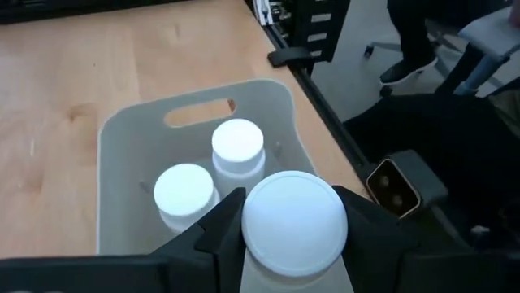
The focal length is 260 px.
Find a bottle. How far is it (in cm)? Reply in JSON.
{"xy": [237, 138], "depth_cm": 18.0}
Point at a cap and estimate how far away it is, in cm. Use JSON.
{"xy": [295, 227], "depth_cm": 8.2}
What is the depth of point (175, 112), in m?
0.29
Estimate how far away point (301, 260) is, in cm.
7.9
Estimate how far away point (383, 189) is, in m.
0.21
